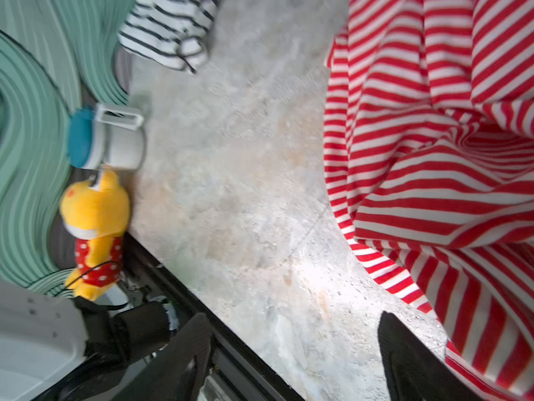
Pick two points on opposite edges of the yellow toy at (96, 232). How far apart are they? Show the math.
Real size ≈ 17.6 cm
Endpoints: (92, 182), (101, 294)
Apparent size = √((101 - 92)² + (294 - 182)²) = 112 px
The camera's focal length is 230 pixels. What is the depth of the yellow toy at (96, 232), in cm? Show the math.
Depth = focal length · real size / apparent size = 230 · 17.6 / 112 = 36.1 cm
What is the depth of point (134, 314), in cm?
29.5
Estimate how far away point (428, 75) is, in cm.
14.6
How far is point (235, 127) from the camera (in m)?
0.283
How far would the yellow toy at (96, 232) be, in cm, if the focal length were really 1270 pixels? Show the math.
Depth = focal length · real size / apparent size = 1270 · 17.6 / 112 = 199.6 cm
